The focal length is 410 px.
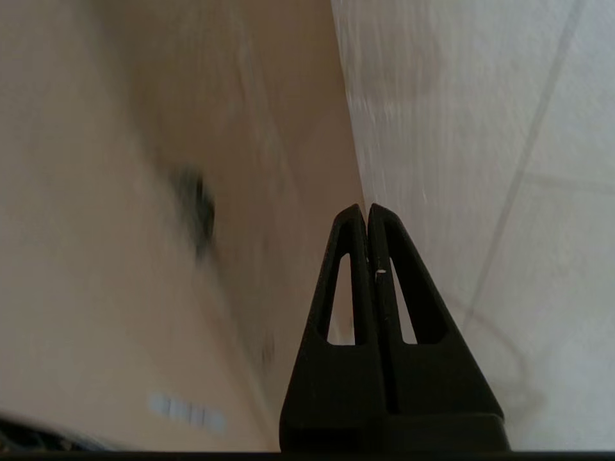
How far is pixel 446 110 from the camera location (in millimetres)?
207

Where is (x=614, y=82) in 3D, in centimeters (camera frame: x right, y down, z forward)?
(13.7, -6.6, 17.5)

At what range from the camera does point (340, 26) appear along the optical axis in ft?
0.66

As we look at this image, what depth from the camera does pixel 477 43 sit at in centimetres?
18.2

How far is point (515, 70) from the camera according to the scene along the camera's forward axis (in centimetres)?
18.5

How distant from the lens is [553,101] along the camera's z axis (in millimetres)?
189

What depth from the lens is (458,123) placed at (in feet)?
0.69

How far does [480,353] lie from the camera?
0.34 meters

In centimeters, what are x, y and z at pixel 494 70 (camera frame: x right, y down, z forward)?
(8.8, -7.5, 18.7)

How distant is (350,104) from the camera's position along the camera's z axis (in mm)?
224

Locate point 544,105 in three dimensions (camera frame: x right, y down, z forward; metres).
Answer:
(0.114, -0.060, 0.191)

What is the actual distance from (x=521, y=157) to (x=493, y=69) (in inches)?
2.04

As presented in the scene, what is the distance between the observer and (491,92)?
19.5cm
